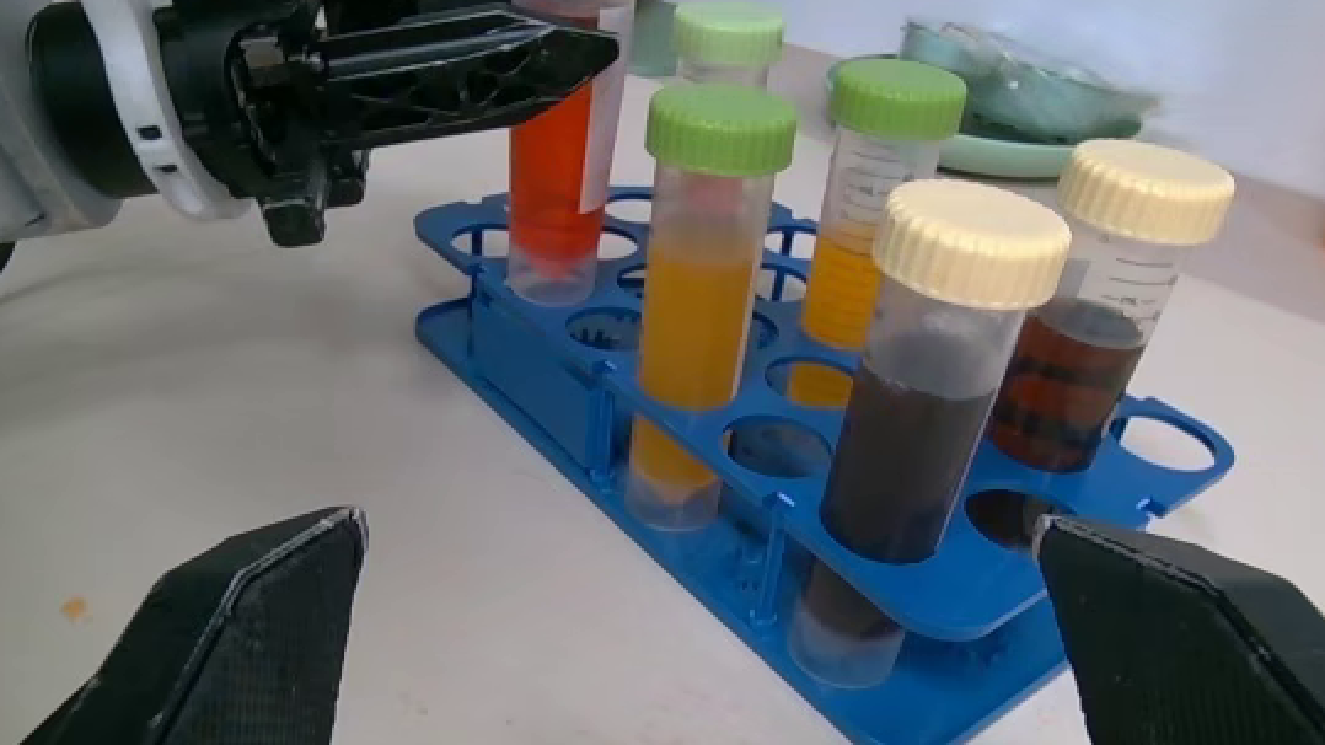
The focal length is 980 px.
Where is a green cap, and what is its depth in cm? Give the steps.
Pixel: (883, 99)
Opposite edges: (832, 99), (964, 99)
Apparent size = 964 - 832 = 132 px
Actual size ≈ 3.3 cm
Distance = focal length * actual size / apparent size = 980 * 3.3 / 132 = 24.5 cm
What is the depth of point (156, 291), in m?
0.371
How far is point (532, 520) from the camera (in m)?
0.286
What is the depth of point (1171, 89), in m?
0.572
